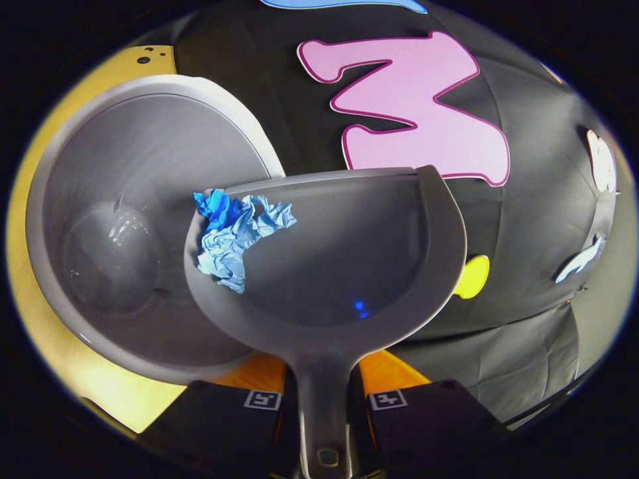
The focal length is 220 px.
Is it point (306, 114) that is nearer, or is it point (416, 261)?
point (416, 261)

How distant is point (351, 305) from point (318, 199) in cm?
8.9

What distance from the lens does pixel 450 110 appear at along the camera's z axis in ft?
0.838

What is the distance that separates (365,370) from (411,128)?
1.295 ft

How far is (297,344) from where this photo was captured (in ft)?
0.363

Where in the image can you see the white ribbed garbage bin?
[118,219]

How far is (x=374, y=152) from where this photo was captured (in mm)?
351

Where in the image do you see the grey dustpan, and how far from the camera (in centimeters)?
(345, 266), 14.5 centimeters

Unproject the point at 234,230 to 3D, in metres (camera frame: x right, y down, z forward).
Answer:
(-0.063, -0.008, 0.150)

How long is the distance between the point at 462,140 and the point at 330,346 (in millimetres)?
417

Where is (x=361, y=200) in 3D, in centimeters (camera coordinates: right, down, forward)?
(3.0, -3.2, 15.1)

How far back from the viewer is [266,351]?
101 mm

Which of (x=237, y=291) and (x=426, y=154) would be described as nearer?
(x=237, y=291)

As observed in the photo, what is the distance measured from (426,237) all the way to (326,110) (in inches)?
12.97

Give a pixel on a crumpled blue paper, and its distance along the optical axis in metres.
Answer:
(235, 233), 0.150 metres

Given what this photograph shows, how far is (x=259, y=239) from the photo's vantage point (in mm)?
155

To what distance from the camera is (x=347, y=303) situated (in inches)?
5.37

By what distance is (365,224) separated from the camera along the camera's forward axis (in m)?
0.149

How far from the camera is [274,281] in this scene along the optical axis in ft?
0.483

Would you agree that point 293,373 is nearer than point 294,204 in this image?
Yes
